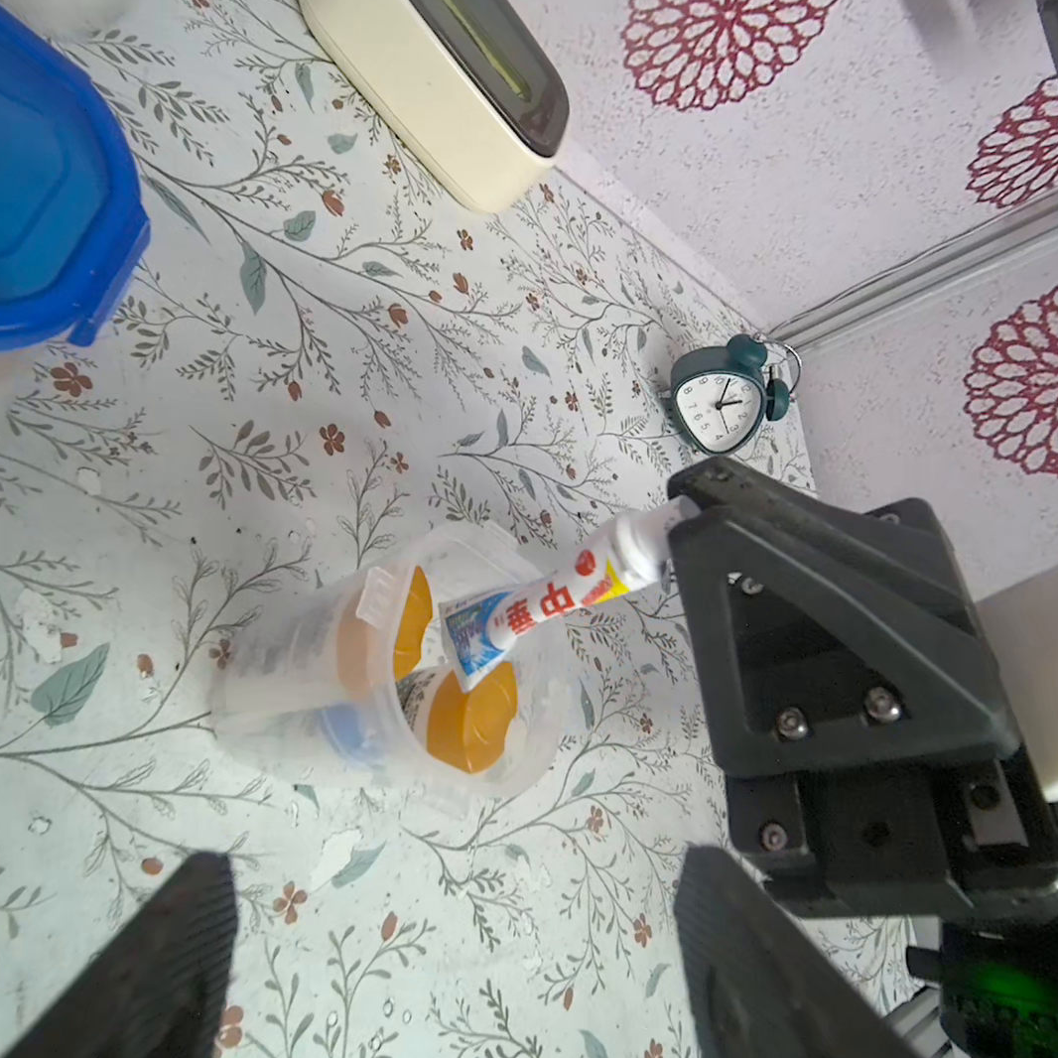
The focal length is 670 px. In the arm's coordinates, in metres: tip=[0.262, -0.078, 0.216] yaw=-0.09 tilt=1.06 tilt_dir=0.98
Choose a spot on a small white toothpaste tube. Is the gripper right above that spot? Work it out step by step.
Small white toothpaste tube: at (536, 597)
Spot straight below the gripper: (100, 838)
Gap right in the picture ≈ 0.056 m
Gap up in the picture ≈ 0.058 m
Picture right, in the arm's axes = (cos(yaw), sin(yaw)) = (cos(-0.09), sin(-0.09)) = (0.996, -0.090)
Picture up, in the arm's axes = (-sin(yaw), cos(yaw)) = (0.090, 0.996)
Move = gap right × picture right + gap up × picture up = 0.056 × (0.996, -0.090) + 0.058 × (0.090, 0.996) = (0.061, 0.053) m
New position = tip + move = (0.262, -0.078) + (0.061, 0.053) = (0.323, -0.025) m
Length of the move = √(0.061² + 0.053²) = 0.081 m
Lined up (within 0.02 m)? 0.081 ≥ 0.02, so no
